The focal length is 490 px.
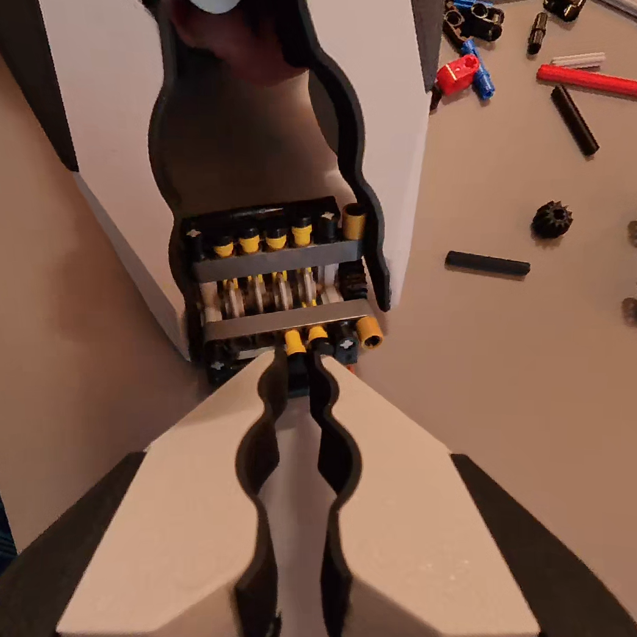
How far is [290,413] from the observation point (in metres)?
0.167

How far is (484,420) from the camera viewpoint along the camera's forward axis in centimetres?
17.4

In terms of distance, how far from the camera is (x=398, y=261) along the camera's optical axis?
0.531 feet

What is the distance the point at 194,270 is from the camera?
15.4 centimetres

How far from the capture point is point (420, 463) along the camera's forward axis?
0.089 m

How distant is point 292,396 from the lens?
6.31 inches

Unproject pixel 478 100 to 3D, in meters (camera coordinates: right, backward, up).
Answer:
(0.065, -0.220, 0.083)

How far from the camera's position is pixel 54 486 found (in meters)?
0.149

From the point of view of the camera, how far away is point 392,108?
141 mm

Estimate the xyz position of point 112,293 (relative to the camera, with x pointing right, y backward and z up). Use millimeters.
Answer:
(-72, -174, 7)

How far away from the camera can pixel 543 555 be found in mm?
70

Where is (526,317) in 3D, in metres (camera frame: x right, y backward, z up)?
(0.078, -0.190, -0.002)
